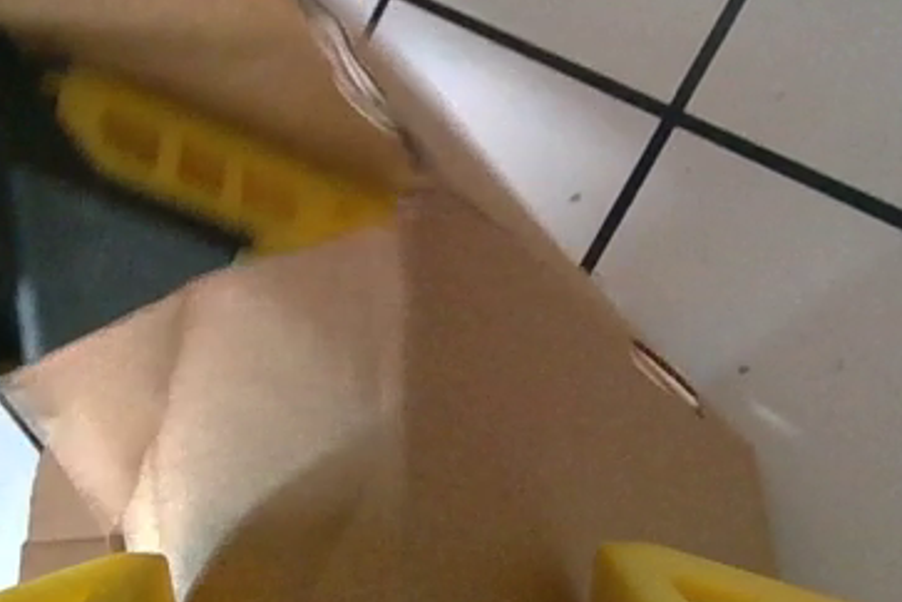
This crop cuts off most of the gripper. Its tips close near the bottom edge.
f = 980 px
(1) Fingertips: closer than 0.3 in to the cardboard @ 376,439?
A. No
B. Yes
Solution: A. No
